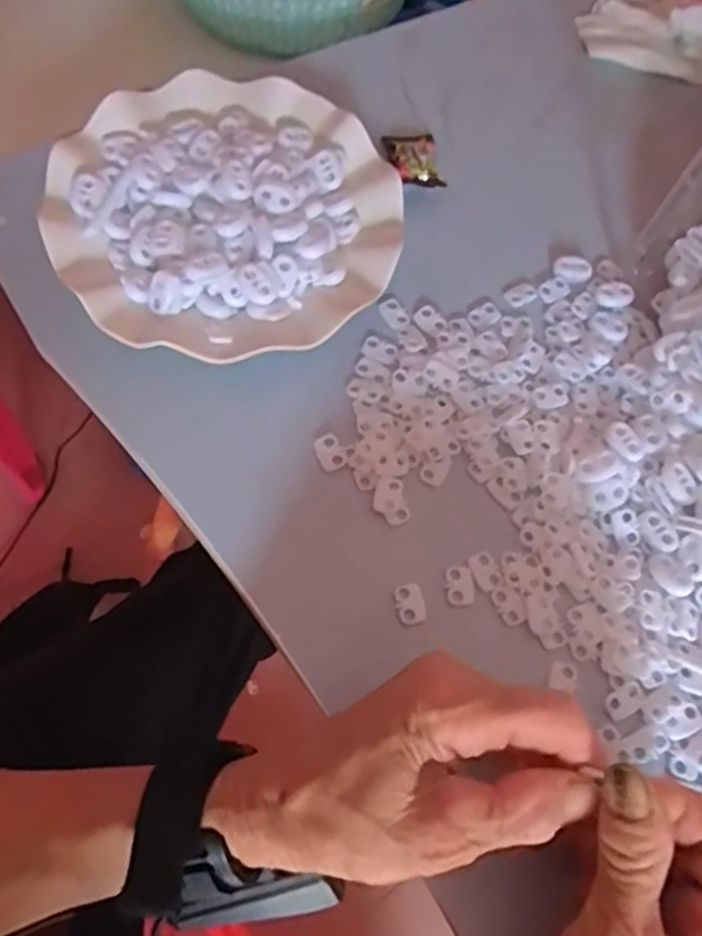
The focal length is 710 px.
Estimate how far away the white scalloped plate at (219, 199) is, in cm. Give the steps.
Opposite edges: (38, 217), (402, 217)
Real size ≈ 19.7 cm
Size in the image = 402 − 38 = 364 px
Depth = focal length × real size ÷ size in the image = 710 × 19.7 ÷ 364 = 38.4 cm
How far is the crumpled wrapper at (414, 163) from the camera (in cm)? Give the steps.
Opposite edges: (381, 137), (446, 186)
Real size ≈ 4.8 cm
Size in the image = √((446 − 381)² + (186 − 137)²) = 81 px
Depth = focal length × real size ÷ size in the image = 710 × 4.8 ÷ 81 = 42.1 cm
